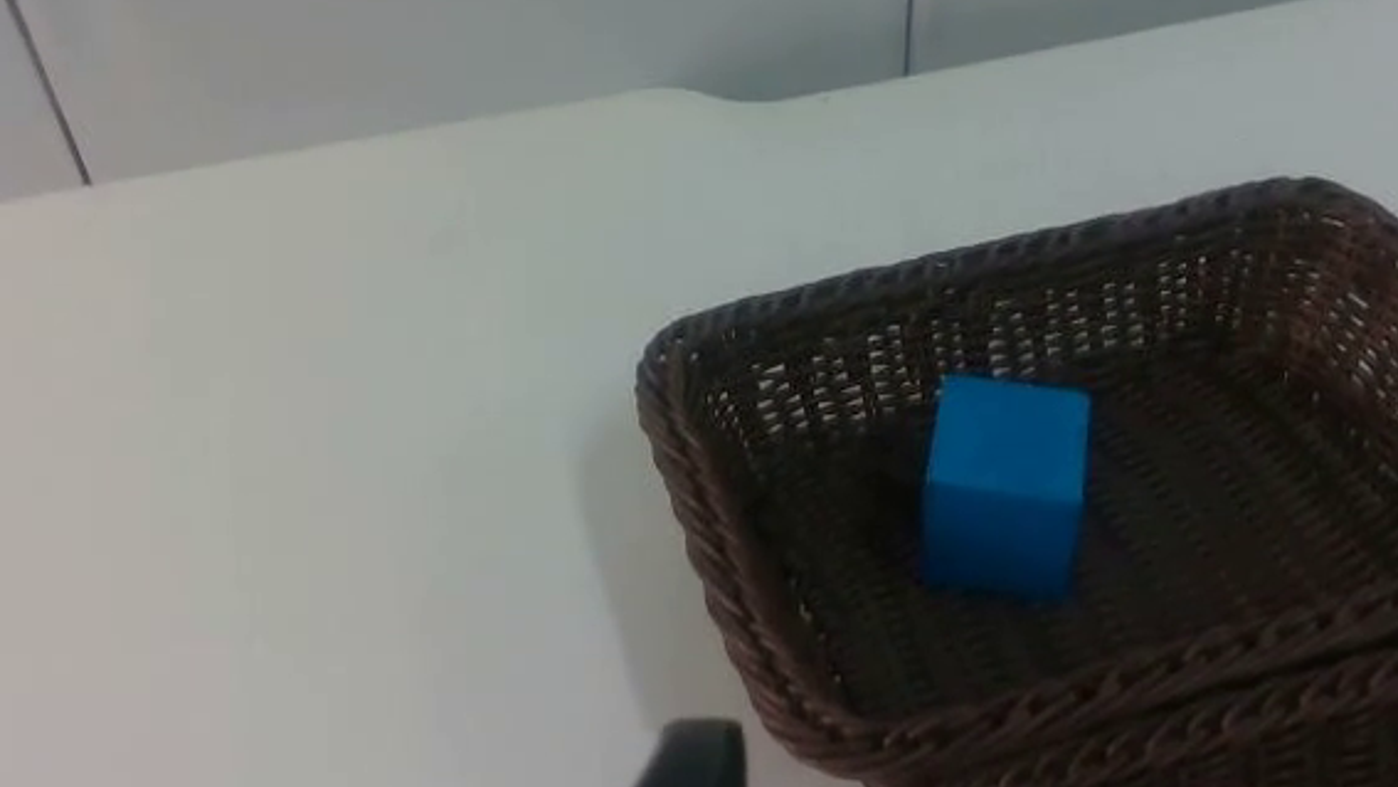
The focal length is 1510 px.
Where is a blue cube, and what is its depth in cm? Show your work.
Pixel: (1009, 452)
Edges: (991, 591), (1017, 383)
Apparent span = sqrt((1017 - 991)^2 + (591 - 383)^2) = 210 px
True span: about 6.9 cm
Depth = focal length * true span / apparent span = 1510 * 6.9 / 210 = 49.6 cm
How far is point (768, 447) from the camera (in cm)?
54.2
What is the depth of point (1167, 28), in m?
0.780
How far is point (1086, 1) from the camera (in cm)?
79.3
